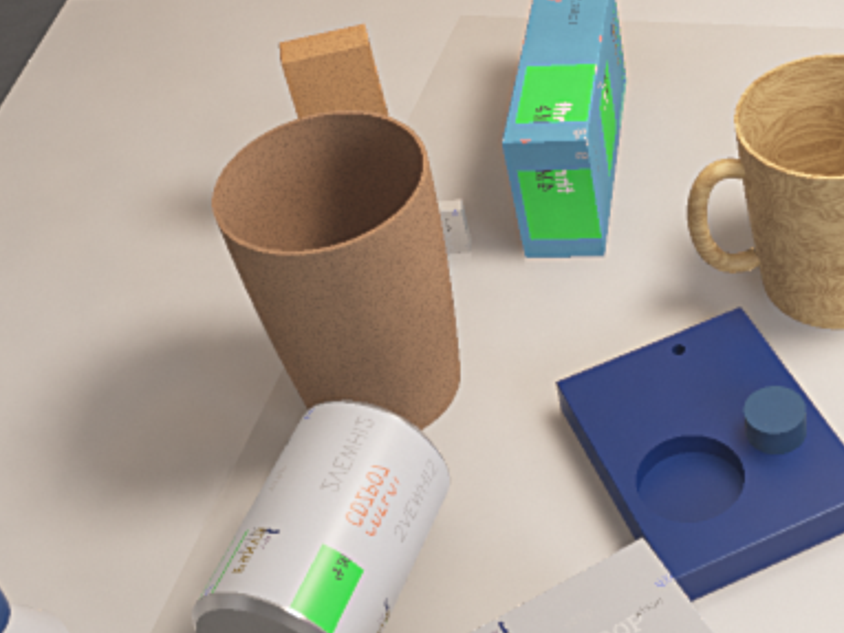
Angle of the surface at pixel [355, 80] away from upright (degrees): 0
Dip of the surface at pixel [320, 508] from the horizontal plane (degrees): 13
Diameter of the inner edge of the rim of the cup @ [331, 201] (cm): 9
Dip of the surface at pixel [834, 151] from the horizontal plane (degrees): 85
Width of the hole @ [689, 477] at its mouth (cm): 5
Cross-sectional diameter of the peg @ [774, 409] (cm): 3
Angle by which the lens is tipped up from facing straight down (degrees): 46
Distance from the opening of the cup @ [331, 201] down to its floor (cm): 14
